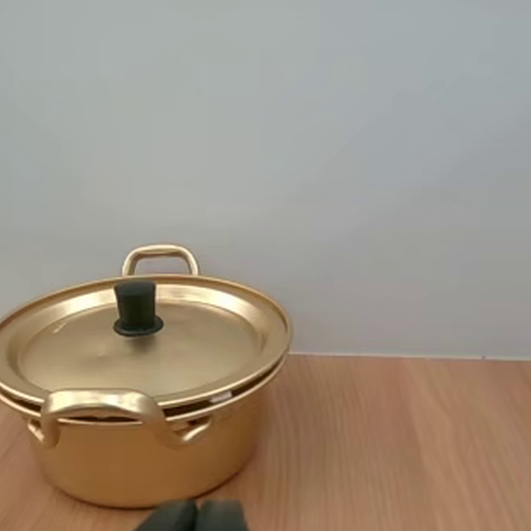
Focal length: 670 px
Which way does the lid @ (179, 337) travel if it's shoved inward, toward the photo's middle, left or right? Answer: right
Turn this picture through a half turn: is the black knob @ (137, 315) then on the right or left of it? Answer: right
